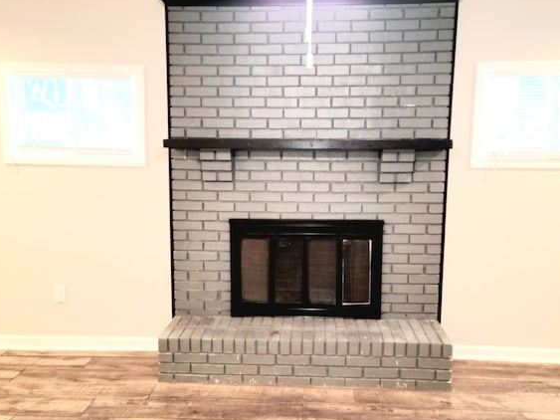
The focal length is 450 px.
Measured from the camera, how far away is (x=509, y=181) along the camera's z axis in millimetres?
2882

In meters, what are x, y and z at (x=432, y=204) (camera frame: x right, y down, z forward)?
(1.00, -0.04, 2.93)

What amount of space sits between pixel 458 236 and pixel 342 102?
1.16 metres

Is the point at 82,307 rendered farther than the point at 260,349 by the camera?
Yes

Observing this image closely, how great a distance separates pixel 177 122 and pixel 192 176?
1.18 feet

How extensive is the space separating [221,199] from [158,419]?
1.36 m

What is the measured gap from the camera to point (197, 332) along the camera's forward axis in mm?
2770

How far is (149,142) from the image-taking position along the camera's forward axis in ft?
9.84

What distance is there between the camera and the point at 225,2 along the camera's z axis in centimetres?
283

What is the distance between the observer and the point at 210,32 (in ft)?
9.46

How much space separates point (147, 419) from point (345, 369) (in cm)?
114

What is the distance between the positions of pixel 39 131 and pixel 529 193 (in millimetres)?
3280

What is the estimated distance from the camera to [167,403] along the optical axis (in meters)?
2.48

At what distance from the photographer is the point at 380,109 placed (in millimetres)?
2880

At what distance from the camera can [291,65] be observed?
2.88 meters

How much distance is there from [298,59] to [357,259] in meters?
1.34

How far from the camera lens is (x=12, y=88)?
3.02 m

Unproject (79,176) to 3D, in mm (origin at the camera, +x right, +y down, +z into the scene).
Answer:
(-1349, -223, 3050)

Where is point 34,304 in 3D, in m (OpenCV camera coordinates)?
(-1.71, 0.66, 3.16)
